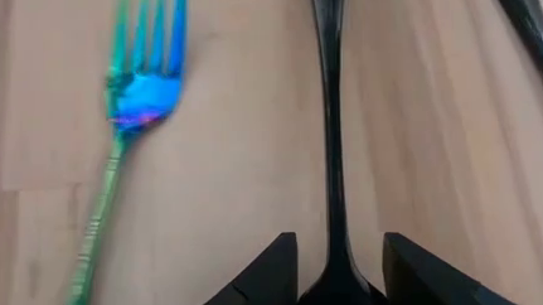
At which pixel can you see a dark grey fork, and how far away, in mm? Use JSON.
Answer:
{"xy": [329, 139], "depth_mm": 133}

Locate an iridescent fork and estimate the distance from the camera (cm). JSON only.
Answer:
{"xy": [145, 98], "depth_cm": 13.4}

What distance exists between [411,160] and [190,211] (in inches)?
2.84

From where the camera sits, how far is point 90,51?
143mm

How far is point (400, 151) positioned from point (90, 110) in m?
0.101

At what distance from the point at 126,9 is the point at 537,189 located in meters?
0.153

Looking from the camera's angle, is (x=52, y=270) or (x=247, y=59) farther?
(x=247, y=59)

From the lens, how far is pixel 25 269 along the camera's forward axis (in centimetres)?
11.8

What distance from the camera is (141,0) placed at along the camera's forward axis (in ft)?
0.494

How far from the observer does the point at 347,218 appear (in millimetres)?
124

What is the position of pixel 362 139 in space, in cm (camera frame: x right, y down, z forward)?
(3.0, -0.4, 13.4)

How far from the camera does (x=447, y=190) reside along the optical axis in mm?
128

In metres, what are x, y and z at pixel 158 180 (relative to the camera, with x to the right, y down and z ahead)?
(-0.034, 0.009, 0.128)

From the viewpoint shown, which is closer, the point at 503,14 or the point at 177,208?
the point at 177,208

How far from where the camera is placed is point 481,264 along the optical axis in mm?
120

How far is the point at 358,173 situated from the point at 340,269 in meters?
0.033

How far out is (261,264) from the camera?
0.271ft

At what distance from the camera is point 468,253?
121 millimetres
